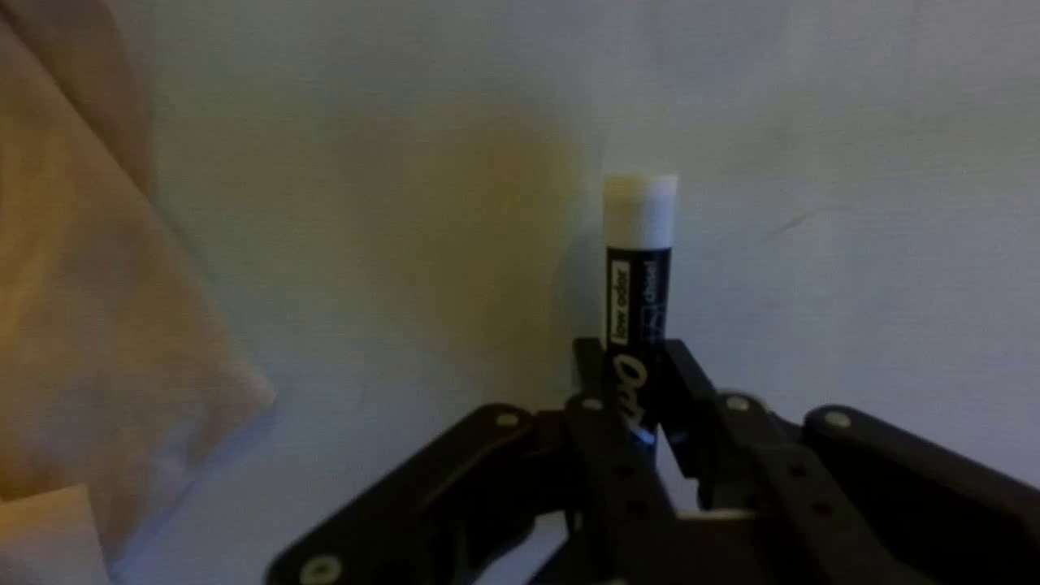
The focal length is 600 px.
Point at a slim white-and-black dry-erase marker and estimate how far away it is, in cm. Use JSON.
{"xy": [637, 193], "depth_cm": 14.4}
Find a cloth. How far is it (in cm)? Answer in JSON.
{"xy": [132, 388], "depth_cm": 17.7}
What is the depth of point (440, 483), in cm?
10.0
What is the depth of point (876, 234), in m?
0.177
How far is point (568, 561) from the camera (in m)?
0.087
